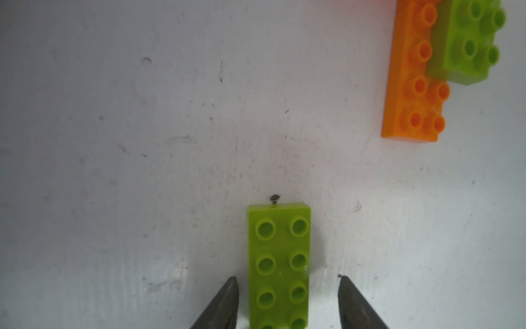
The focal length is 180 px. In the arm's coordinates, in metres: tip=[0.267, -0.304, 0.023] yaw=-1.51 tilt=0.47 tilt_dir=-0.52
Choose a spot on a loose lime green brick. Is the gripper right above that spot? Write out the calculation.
Loose lime green brick: pixel (278, 265)
Where the gripper would land: (276, 278)
Error right in the picture ≈ 0.000 m
Error up in the picture ≈ 0.011 m
Picture right, in the arm's axes = (cos(yaw), sin(yaw)) = (cos(-1.51), sin(-1.51)) = (0.061, -0.998)
Picture up, in the arm's axes = (-sin(yaw), cos(yaw)) = (0.998, 0.061)
Move = error right * picture right + error up * picture up = 0.000 * (0.061, -0.998) + 0.011 * (0.998, 0.061) = (0.011, 0.001) m
New position = tip + move = (0.267, -0.304) + (0.011, 0.001) = (0.278, -0.303) m
Distance to move = sqrt(0.011^2 + 0.001^2) = 0.011 m
Lined up (within 0.02 m)? 0.011 < 0.02, so yes
